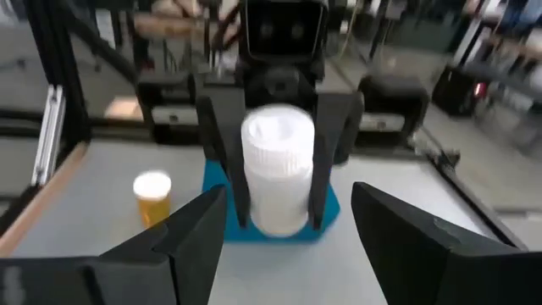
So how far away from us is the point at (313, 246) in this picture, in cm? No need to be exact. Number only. 39
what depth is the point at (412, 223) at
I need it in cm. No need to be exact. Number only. 7
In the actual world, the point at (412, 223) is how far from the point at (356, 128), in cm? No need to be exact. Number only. 10
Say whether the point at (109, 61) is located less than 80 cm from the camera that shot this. Yep.
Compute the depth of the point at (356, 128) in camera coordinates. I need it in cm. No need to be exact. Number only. 17
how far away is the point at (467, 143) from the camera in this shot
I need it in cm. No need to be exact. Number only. 248
